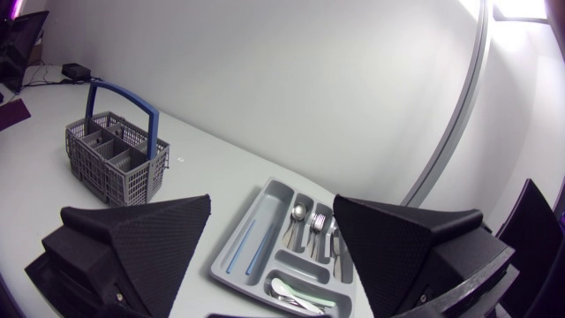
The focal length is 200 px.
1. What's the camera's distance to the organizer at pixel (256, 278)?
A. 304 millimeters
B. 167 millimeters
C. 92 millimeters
A. 304 millimeters
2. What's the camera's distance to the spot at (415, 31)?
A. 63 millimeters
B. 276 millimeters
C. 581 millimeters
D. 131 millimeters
C. 581 millimeters
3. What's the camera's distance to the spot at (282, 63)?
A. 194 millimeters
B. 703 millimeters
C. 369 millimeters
B. 703 millimeters
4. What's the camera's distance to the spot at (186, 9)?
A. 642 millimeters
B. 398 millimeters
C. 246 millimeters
A. 642 millimeters
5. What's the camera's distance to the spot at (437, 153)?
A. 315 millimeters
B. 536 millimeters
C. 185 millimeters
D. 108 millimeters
B. 536 millimeters
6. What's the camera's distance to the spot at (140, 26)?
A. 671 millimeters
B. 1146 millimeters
A. 671 millimeters
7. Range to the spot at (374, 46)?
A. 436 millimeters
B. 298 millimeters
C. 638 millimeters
C. 638 millimeters
